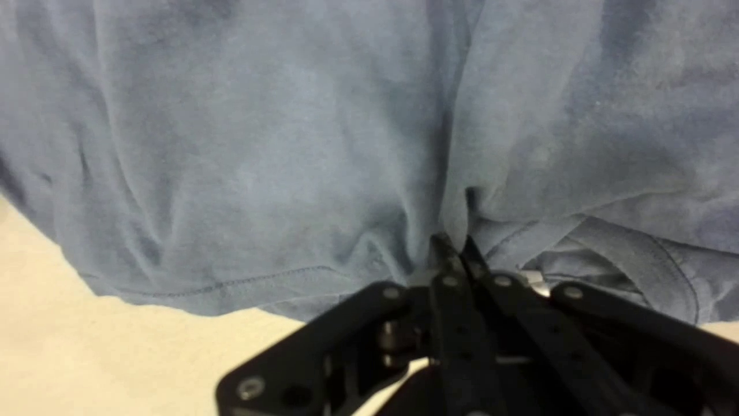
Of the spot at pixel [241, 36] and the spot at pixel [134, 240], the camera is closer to the spot at pixel [241, 36].
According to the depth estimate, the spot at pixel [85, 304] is 10.1 inches from the camera.
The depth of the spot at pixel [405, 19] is 6.0 inches.
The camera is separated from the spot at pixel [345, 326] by 4.2 inches.
